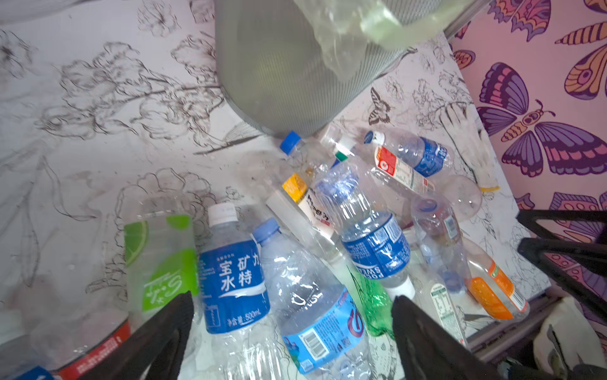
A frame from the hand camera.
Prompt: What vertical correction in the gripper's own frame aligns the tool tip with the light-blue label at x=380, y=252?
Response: For the arm to point straight at the light-blue label at x=380, y=252, its up/down shift in the gripper's own frame is 7.0 centimetres down.

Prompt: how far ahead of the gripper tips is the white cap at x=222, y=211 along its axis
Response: Projected onto the approach axis, the distance from the fingertips to the white cap at x=222, y=211 comes to 13.4 centimetres.

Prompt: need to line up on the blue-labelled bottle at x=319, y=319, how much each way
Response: The in-plane displacement between the gripper axis and the blue-labelled bottle at x=319, y=319 amounts to 2.8 centimetres right and 13.9 centimetres down.

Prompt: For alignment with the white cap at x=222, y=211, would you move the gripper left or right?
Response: From the hand's current position, the white cap at x=222, y=211 is to the left.

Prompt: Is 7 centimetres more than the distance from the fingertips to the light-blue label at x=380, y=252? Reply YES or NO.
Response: NO

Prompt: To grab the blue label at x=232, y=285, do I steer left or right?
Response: With respect to the fingers, the blue label at x=232, y=285 is located on the left.

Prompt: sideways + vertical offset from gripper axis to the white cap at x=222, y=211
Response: Aligning the claw with the white cap at x=222, y=211 in the gripper's own frame takes 7.8 centimetres left and 4.0 centimetres down.

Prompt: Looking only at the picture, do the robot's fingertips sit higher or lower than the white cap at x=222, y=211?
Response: In the picture, the robot's fingertips appear lower than the white cap at x=222, y=211.

